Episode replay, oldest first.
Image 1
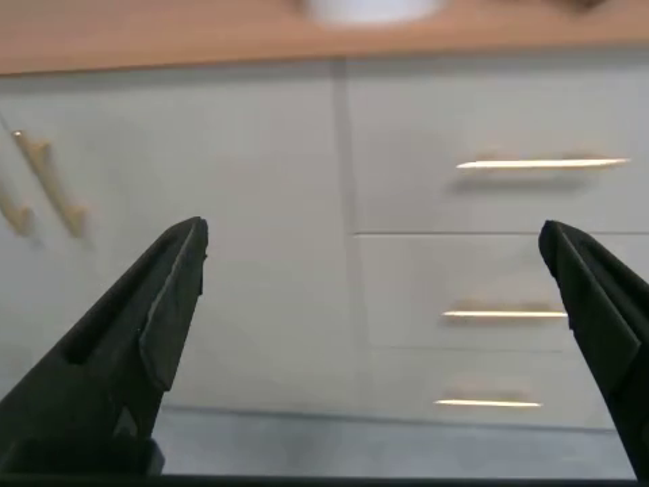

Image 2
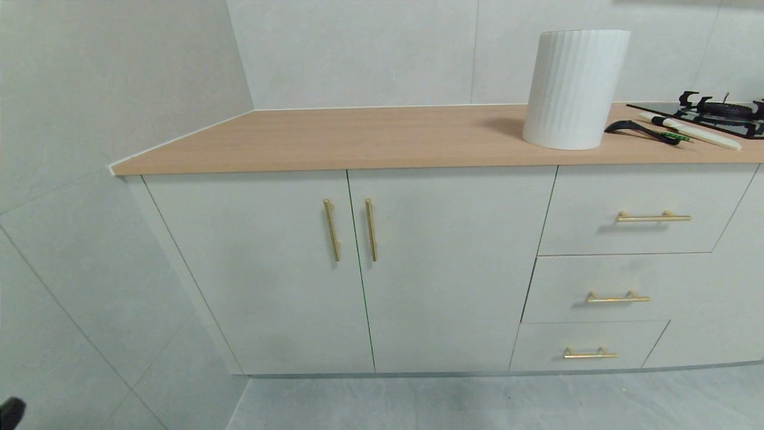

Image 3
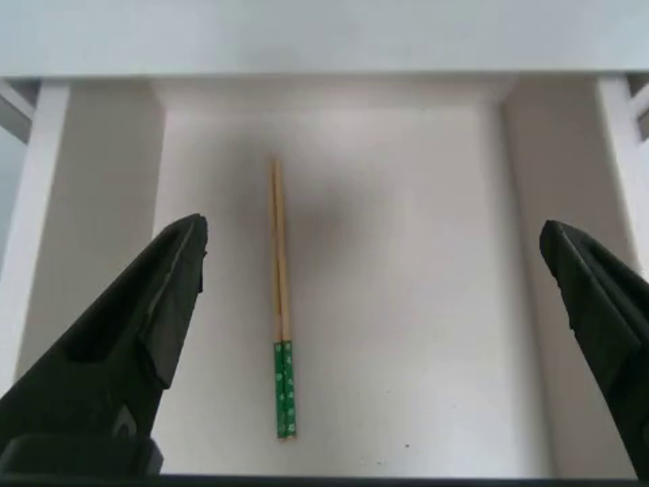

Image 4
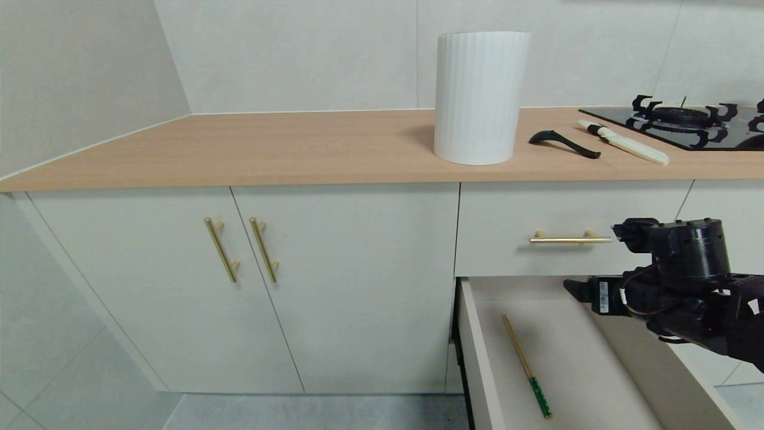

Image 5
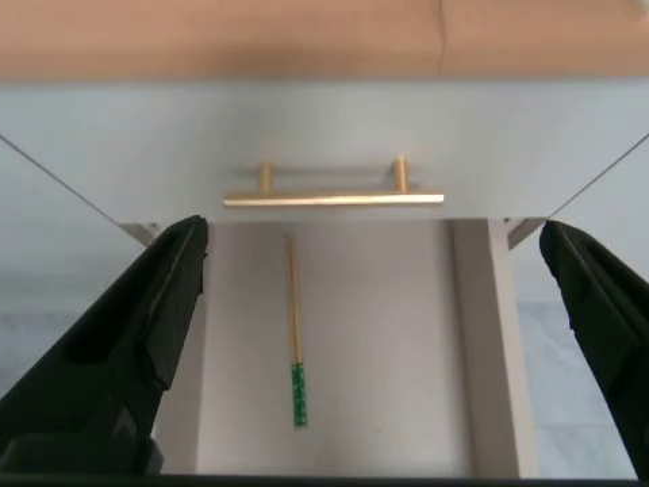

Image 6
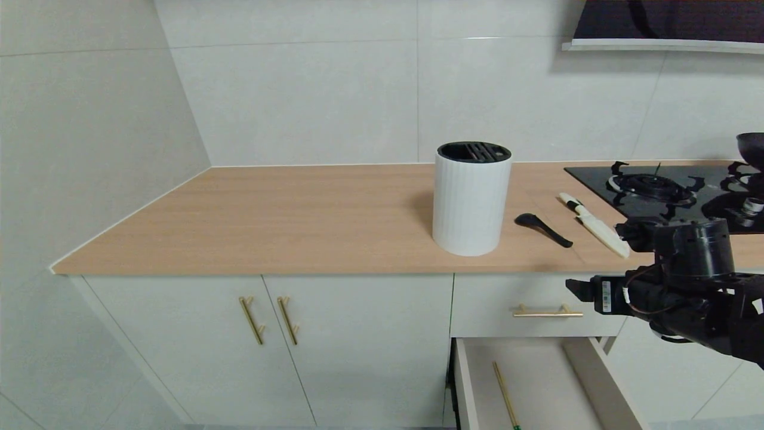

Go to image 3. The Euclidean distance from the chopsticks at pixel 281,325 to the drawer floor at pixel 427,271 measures 0.133 m.
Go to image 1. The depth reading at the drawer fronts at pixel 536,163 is 0.472 m.
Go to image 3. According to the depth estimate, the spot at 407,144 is 0.403 m from the camera.
